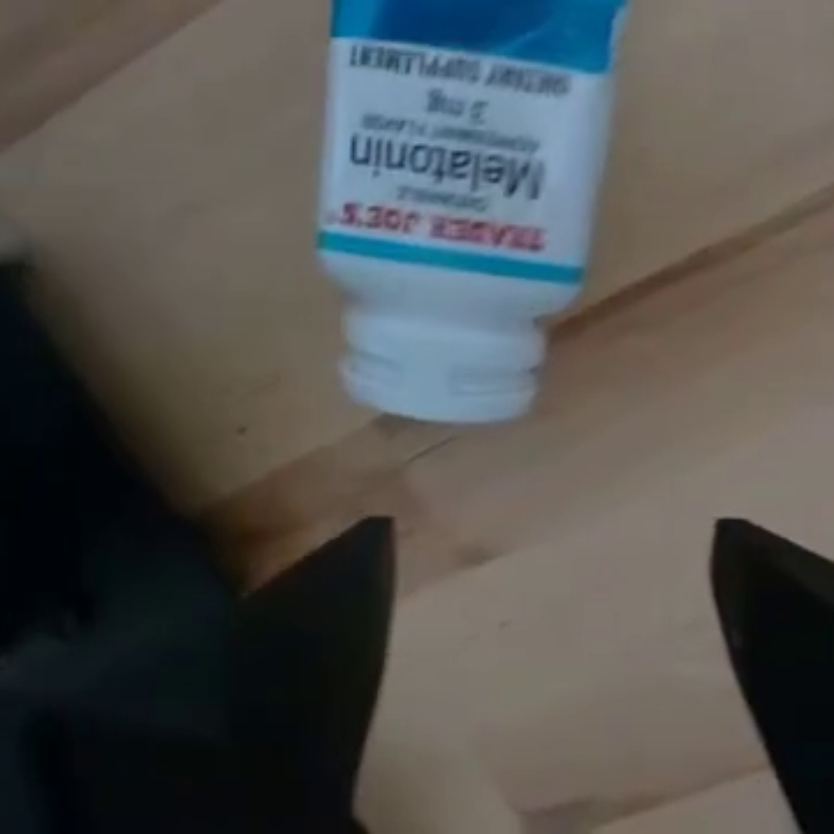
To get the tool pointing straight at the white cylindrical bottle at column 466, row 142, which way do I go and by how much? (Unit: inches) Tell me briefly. Just 0.6 inches left and 2.2 inches up.
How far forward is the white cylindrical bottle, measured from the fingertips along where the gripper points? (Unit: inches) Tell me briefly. 1.3 inches more.
